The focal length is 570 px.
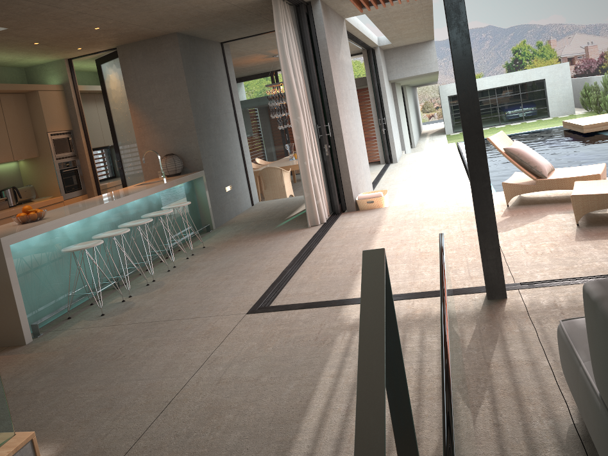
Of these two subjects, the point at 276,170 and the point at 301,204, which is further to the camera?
the point at 276,170

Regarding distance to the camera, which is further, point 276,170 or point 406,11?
point 276,170

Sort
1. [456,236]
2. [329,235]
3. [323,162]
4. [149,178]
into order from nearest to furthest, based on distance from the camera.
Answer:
1. [456,236]
2. [329,235]
3. [323,162]
4. [149,178]

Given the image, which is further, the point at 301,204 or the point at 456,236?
the point at 301,204

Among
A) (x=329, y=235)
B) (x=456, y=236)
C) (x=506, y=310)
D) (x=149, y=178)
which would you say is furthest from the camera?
(x=149, y=178)

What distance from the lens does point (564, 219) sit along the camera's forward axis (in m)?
5.58

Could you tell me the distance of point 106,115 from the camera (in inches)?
396

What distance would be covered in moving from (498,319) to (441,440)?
1.29 metres

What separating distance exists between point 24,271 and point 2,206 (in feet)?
10.9

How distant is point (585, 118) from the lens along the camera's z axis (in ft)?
52.8

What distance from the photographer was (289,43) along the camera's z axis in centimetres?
716

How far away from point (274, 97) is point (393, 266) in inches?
355

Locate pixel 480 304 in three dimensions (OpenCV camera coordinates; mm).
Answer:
(1158, 503, 3796)

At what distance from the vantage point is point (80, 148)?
28.9 ft

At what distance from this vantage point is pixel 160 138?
846cm

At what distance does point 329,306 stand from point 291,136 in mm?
17205

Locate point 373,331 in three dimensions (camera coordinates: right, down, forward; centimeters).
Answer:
(18, 27, 154)

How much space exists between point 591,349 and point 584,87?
3112 centimetres

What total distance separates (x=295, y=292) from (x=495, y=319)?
180 cm

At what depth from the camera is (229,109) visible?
975 centimetres

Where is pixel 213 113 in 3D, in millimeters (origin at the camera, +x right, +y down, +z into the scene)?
(-1459, -1856, 9041)

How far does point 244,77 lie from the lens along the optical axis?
17.1 metres

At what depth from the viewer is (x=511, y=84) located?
3066 centimetres
